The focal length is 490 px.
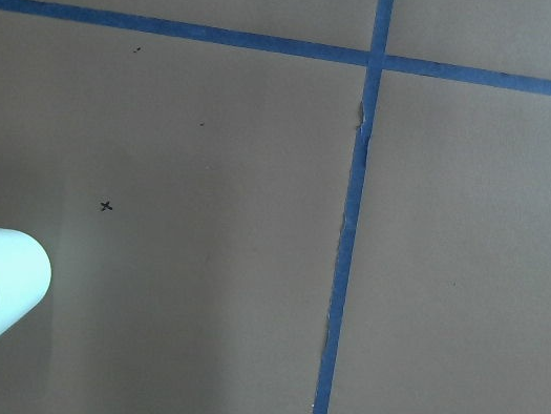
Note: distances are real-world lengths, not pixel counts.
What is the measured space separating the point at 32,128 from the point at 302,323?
0.737 feet

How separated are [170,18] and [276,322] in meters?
0.217

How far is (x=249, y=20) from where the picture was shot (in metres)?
0.326

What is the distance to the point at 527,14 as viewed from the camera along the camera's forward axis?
0.325 metres

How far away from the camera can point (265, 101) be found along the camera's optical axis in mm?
328

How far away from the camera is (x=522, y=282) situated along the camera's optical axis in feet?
1.093

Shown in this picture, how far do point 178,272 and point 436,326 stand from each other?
7.16 inches

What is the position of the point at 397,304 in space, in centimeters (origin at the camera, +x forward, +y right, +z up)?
(33.4, 8.5, -6.7)

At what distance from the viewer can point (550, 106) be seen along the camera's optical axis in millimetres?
328

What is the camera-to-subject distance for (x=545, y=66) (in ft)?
1.071

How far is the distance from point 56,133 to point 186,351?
171 millimetres

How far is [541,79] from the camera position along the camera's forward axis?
32.7 centimetres

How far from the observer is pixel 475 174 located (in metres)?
0.330

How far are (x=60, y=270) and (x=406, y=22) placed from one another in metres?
0.288

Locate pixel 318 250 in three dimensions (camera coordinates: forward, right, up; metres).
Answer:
(0.332, 0.030, -0.030)

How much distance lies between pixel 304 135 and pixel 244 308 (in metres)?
0.126

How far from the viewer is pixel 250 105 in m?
0.328

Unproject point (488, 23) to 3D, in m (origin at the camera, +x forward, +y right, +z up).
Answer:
(0.325, 0.144, 0.124)
